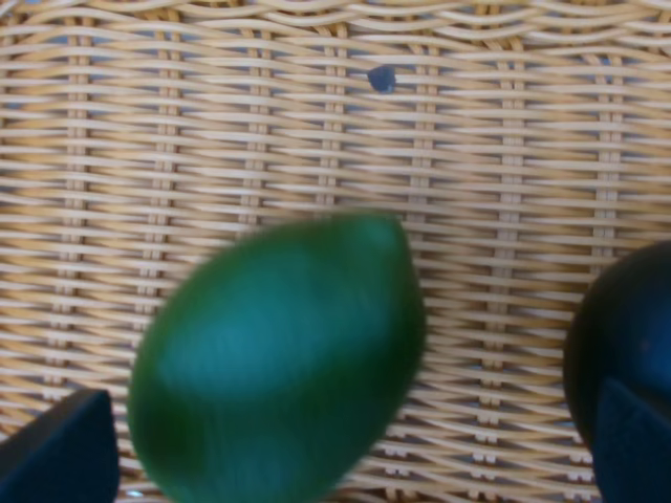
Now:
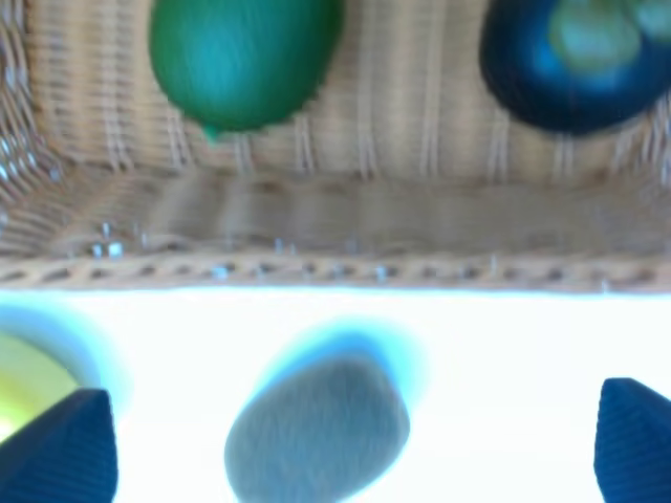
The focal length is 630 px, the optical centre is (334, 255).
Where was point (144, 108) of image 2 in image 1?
[112, 366]
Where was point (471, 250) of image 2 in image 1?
out of view
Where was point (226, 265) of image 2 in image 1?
out of view
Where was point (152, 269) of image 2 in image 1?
out of view
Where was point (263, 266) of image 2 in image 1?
out of view
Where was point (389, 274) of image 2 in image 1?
out of view
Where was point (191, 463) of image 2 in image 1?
out of view
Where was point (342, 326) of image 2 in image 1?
out of view
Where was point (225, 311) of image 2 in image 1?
out of view
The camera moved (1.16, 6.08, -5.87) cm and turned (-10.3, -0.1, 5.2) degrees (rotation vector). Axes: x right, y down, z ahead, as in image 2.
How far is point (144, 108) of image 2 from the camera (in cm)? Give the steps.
In image 1: (112, 366)
Lens distortion: small
With the camera's turn undone = (112, 366) rotated by (10.3, 0.1, -5.2) degrees = (123, 271)
Disparity in y = 271 - 108 = 163 px
Pixels from centre = 271 - 255 = 16 px
Depth = (focal length * move down - pixels from centre * move ahead) / disparity = (630 * 6.08 - 16 * (-5.87)) / 163 = (3830.4 - (-93.92)) / 163 = 3924.32 / 163 = 24.1 cm
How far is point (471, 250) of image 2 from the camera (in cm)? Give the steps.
In image 1: out of view, so can't triangulate
Estimated depth ≈ 20.9 cm
